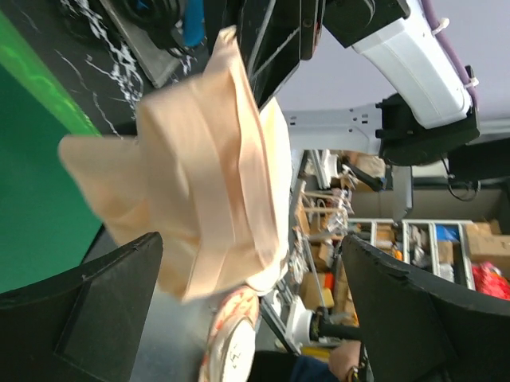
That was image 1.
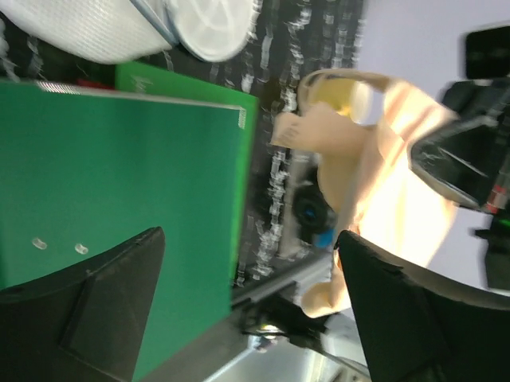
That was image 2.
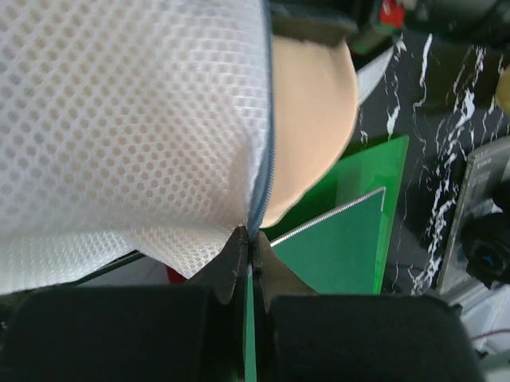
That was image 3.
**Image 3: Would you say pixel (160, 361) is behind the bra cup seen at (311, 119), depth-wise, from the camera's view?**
no

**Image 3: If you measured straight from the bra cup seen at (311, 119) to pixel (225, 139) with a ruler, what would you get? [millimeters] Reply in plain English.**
They're about 39 mm apart.

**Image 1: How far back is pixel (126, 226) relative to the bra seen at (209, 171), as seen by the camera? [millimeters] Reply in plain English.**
Close to 47 mm.

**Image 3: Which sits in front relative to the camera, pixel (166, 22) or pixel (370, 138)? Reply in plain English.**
Pixel (166, 22), I think.

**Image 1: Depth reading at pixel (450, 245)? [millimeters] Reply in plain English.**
Roughly 3063 mm from the viewpoint.

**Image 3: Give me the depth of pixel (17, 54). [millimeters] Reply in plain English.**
That's 91 mm.

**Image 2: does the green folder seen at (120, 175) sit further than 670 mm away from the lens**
no

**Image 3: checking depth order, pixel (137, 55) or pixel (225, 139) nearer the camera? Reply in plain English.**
Pixel (137, 55), it seems.

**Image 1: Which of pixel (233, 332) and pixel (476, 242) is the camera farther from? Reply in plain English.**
Pixel (476, 242) is farther.

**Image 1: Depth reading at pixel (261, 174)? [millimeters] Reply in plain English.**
It's roughly 144 mm from the lens.

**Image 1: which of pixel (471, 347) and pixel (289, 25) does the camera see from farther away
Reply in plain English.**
I think pixel (289, 25).

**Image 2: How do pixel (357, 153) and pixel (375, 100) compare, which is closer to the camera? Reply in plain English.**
Pixel (357, 153) is the nearer one.

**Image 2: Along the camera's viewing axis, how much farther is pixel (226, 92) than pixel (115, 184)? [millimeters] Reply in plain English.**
I'd say 145 mm.

